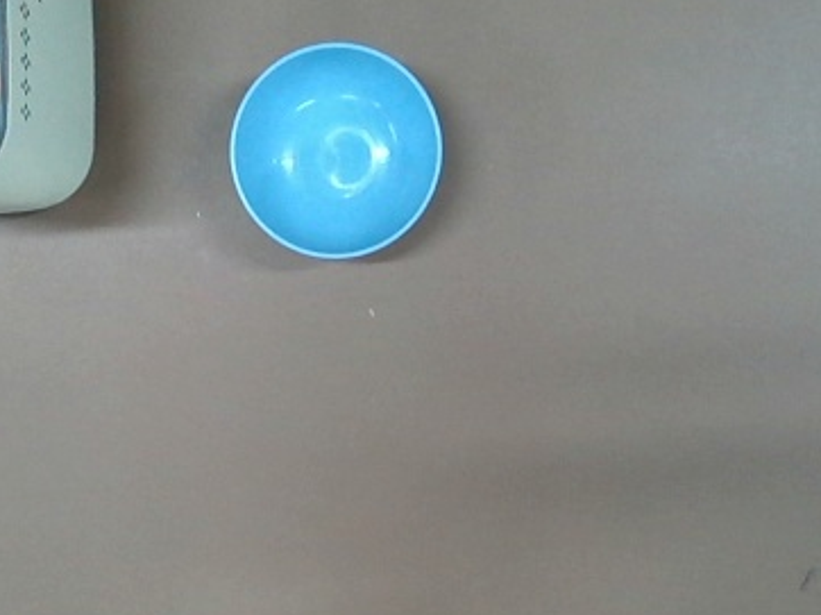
1. I'd like to know the width of the blue bowl at (334, 130).
(a) 13.6 cm
(b) 24.9 cm
a
